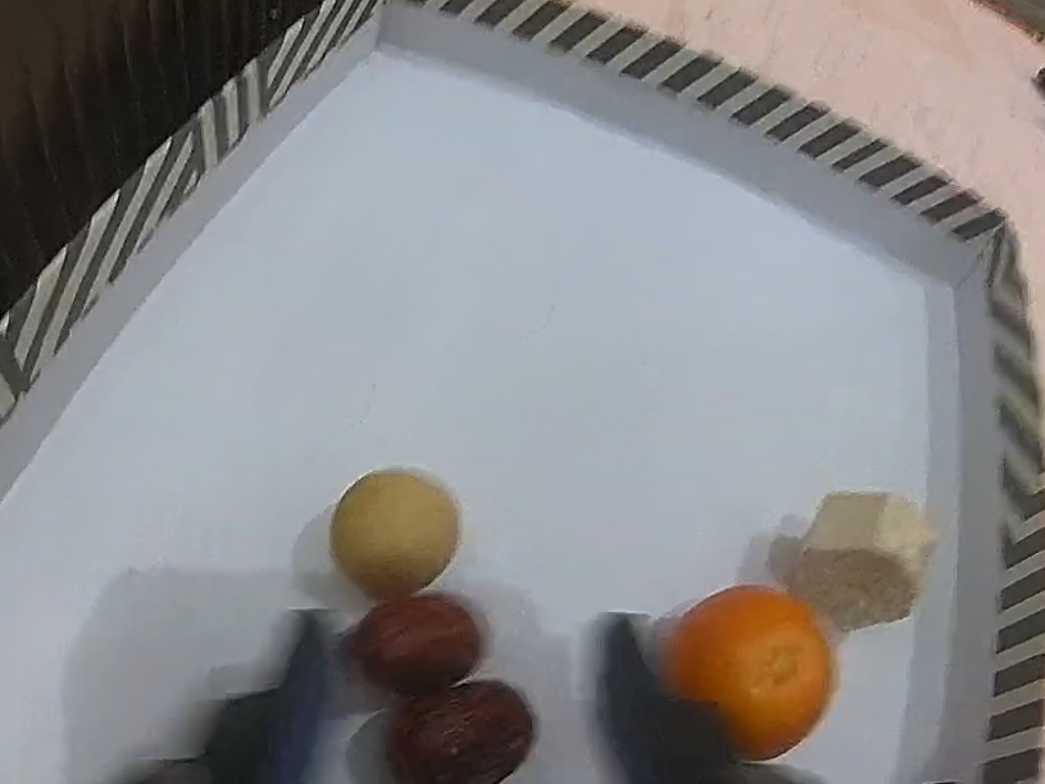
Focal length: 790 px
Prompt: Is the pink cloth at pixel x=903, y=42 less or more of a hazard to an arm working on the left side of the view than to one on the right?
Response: less

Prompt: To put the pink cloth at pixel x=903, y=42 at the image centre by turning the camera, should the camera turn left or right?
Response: right

